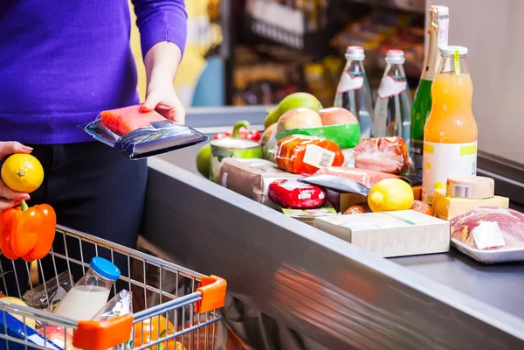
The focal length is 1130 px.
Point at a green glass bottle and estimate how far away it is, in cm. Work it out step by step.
Location: (427, 83)
Edge pixels: (411, 169), (441, 6)
Size in pixels = sqrt((441 - 411)**2 + (169 - 6)**2) = 166 px
Actual size ~ 30.0 cm
Depth = focal length * actual size / size in pixels = 1130 * 30.0 / 166 = 204.2 cm
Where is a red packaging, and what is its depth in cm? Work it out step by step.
Location: (357, 174)
Edge pixels: (318, 171), (397, 178)
Size in pixels = sqrt((397 - 318)**2 + (178 - 171)**2) = 79 px
Actual size ~ 13.4 cm
Depth = focal length * actual size / size in pixels = 1130 * 13.4 / 79 = 191.7 cm
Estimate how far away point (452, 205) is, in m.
1.746
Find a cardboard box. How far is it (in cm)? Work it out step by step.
Location: (390, 233)
Edge pixels: (317, 226), (448, 238)
Size in pixels = sqrt((448 - 317)**2 + (238 - 226)**2) = 132 px
Actual size ~ 19.5 cm
Depth = focal length * actual size / size in pixels = 1130 * 19.5 / 132 = 166.9 cm
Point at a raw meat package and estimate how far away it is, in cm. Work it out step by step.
Location: (141, 132)
Edge pixels: (83, 126), (206, 140)
Size in pixels = sqrt((206 - 83)**2 + (140 - 126)**2) = 124 px
Actual size ~ 18.8 cm
Depth = focal length * actual size / size in pixels = 1130 * 18.8 / 124 = 171.3 cm
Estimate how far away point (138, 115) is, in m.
1.755
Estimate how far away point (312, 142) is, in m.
1.985
